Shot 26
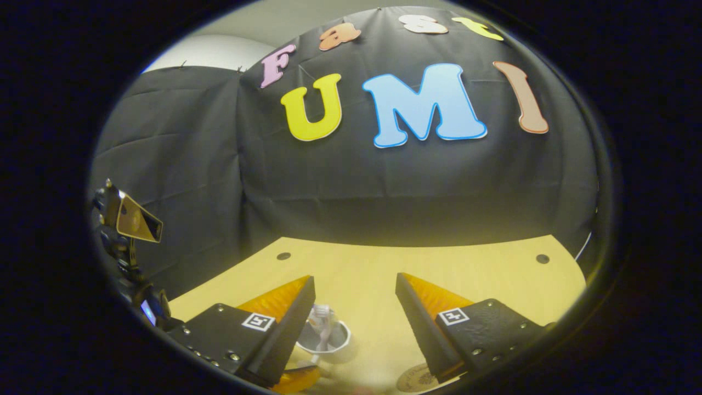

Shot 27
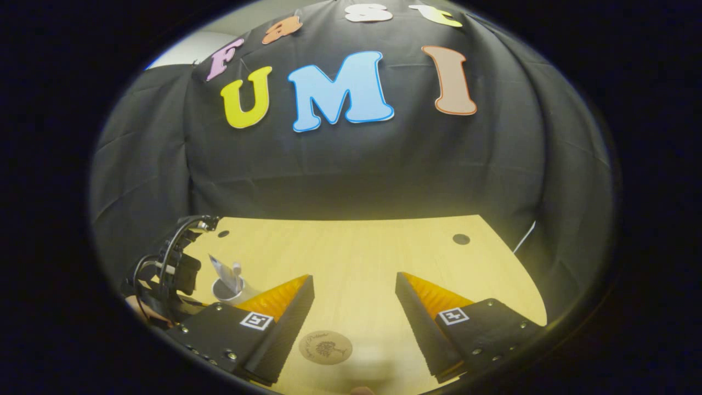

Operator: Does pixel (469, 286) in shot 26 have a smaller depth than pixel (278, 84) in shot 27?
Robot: yes
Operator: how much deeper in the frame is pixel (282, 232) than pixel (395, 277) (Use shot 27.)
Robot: 9.7 inches
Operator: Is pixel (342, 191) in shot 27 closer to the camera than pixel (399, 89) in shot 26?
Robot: no
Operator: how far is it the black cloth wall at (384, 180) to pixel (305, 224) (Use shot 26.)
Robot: 17.8 inches
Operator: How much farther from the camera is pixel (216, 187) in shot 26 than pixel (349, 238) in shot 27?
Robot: 8.8 inches
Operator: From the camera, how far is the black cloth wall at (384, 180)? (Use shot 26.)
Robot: 23.2 inches
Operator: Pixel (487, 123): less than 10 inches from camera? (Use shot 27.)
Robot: no
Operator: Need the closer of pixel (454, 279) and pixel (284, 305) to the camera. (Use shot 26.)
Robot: pixel (284, 305)
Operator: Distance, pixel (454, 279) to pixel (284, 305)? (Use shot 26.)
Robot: 16.9 inches
